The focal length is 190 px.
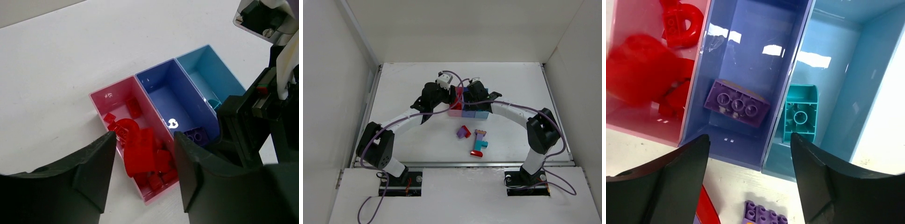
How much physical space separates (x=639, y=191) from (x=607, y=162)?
0.815ft

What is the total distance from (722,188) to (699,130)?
98 millimetres

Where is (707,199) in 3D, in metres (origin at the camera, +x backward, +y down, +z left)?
(-0.230, 0.108, 0.061)

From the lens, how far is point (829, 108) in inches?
8.60

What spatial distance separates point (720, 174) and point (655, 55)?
0.524 ft

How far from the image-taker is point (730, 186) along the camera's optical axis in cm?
24.6

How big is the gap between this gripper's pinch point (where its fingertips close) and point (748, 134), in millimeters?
79

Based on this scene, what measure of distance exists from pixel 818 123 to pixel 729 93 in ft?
0.37

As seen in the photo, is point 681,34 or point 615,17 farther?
point 681,34

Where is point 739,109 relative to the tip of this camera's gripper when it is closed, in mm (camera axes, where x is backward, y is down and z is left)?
(-43, -23, 12)

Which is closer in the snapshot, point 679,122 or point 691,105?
point 691,105

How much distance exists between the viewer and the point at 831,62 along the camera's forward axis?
210 mm

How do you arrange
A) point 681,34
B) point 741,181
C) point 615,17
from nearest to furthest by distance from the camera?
point 615,17 < point 681,34 < point 741,181

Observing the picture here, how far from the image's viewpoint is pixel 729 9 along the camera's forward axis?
0.18 m

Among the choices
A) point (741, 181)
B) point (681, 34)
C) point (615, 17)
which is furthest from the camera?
point (741, 181)

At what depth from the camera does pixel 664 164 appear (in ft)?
0.28

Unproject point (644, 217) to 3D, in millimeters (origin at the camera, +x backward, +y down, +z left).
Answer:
(-67, 38, 41)

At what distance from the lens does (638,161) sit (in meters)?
0.24

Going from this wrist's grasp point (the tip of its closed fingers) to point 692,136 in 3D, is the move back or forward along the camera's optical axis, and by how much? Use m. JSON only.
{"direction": "forward", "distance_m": 0.028}

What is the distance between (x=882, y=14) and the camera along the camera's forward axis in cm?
16.5

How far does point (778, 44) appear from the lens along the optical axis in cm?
20.8

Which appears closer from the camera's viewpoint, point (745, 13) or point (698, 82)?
point (698, 82)

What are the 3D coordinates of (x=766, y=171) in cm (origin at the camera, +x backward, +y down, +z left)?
(-15.9, 5.0, -0.9)

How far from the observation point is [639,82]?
6.27 inches

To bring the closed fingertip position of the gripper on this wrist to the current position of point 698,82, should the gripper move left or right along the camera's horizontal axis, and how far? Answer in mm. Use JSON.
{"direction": "left", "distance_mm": 44}

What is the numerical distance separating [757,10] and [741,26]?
0.03 meters

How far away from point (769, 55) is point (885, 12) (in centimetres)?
11.3
